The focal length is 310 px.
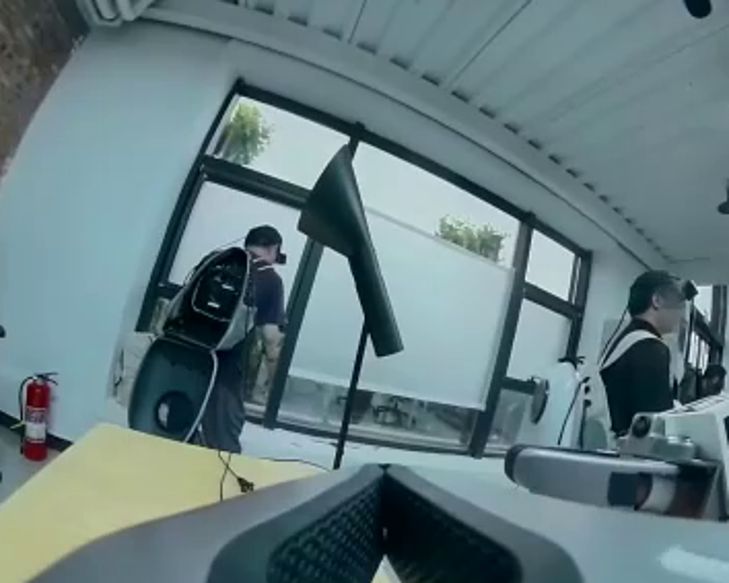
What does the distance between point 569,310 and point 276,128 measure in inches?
117.32

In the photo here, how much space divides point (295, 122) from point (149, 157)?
102.6cm

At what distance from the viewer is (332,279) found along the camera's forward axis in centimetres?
207.4

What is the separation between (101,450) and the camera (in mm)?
497

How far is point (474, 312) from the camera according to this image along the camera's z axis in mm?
2403

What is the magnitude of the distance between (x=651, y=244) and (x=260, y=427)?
4151 mm

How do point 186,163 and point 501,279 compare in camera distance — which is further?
point 501,279

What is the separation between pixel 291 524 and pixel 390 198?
7.656ft

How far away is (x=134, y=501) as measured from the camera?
396mm

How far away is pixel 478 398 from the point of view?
2382 mm

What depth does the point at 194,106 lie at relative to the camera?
1598 mm

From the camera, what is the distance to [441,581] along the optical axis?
65mm

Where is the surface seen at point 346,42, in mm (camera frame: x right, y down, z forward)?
(-127, -1635, 1757)

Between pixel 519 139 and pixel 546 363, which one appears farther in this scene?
pixel 546 363

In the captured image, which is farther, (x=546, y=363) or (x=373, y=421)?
(x=546, y=363)

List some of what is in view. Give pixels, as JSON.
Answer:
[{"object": "table", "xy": [75, 509]}]

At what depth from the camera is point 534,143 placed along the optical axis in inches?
83.87

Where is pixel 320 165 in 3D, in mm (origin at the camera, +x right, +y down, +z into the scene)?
(-314, -888, 2121)
